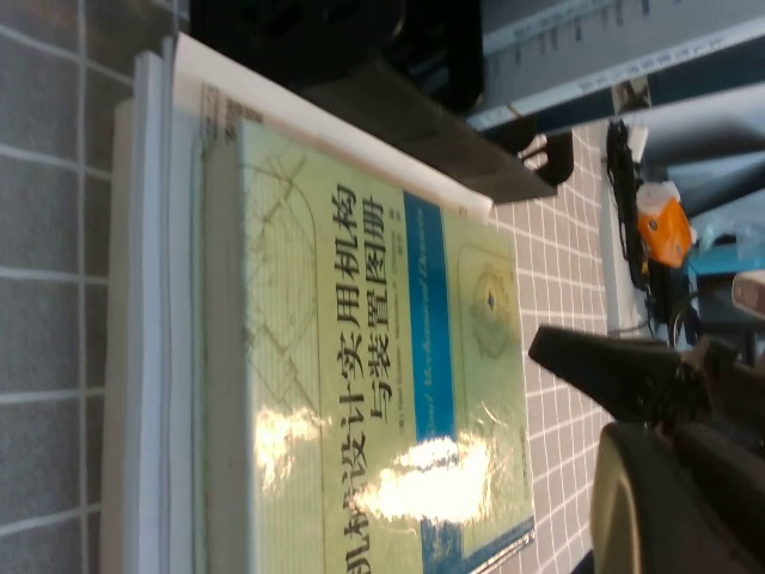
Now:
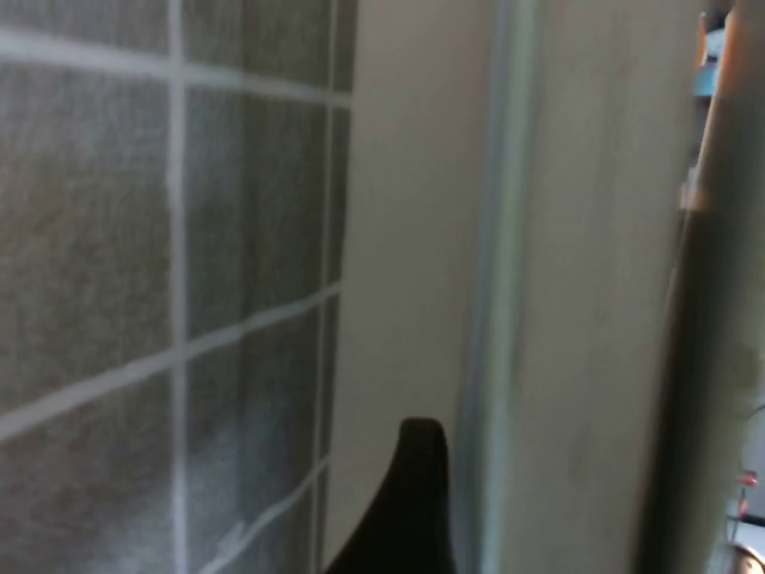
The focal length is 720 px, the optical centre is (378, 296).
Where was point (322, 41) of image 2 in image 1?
[73, 270]
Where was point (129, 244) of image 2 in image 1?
out of view
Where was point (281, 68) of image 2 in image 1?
[34, 285]
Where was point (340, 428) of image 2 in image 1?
[107, 497]
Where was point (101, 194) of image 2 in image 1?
out of view
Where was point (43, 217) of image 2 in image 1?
out of view
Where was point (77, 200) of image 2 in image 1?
out of view
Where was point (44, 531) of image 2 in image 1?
out of view
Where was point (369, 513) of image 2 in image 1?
on the gripper
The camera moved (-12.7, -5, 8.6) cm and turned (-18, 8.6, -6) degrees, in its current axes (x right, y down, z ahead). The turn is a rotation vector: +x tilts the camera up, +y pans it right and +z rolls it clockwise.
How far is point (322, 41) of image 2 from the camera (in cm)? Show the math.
In image 1: (73, 270)
Lens distortion: small
Without the rotation = (73, 270) rotated by (18, -8.6, 6) degrees = (-76, -24)
Disparity in x = -76 − 322 = -398 px
Pixels from centre = -76 − 378 = -454 px
Depth = (focal length × move right − pixels from centre × move ahead) ÷ disparity = (720 × (-12.7) − (-454) × 8.6) ÷ (-398) = (-9144 − (-3904.4)) ÷ (-398) = -5239.6 ÷ (-398) = 13.2 cm
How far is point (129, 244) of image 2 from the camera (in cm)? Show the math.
In image 1: out of view, so can't triangulate
Depth by eye ≈ 9.2 cm
